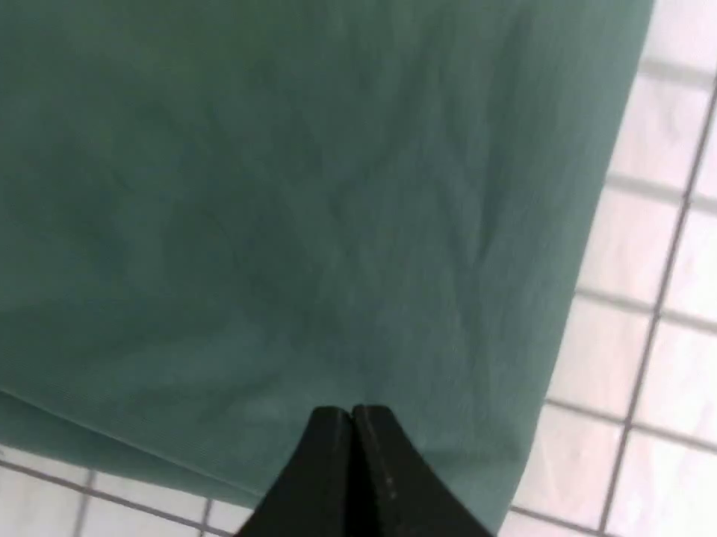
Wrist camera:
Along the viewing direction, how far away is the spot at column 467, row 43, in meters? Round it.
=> 0.21 meters
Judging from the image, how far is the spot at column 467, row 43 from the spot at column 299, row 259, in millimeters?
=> 85 millimeters
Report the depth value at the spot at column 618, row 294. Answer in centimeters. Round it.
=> 25 centimeters
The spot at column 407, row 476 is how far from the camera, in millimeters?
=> 89 millimeters
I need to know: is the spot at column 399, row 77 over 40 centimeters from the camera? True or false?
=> false
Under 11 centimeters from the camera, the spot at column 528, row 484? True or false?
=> false
